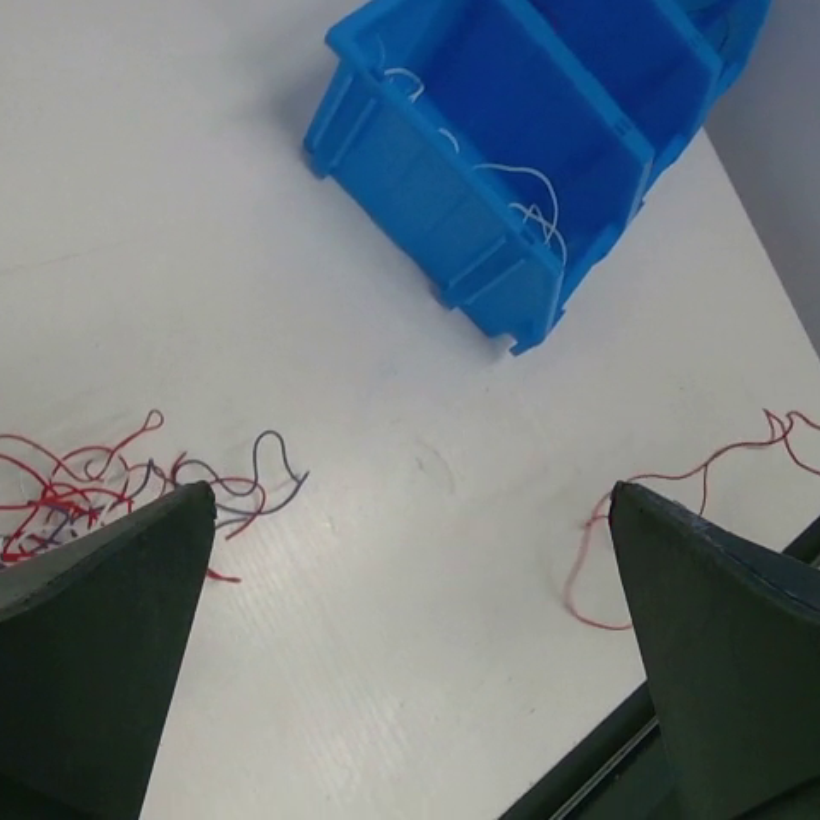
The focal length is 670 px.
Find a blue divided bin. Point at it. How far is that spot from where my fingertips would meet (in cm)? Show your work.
Where the fingertips would meet: at (410, 497), depth ≈ 14.9 cm
Blue divided bin: at (460, 106), depth ≈ 54.4 cm
Ahead = object depth - fingertip depth = 54.4 - 14.9 = 39.5 cm
Right of the fingertips ≈ 3.6 cm
Down from the fingertips ≈ -27.3 cm
Total distance = sqrt(ahead^2 + right^2 + down^2) = sqrt(39.5^2 + 3.6^2 + (-27.3)^2) = 48.2 cm
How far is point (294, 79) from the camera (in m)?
0.502
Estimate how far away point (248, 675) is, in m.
0.393
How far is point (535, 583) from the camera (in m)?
0.498
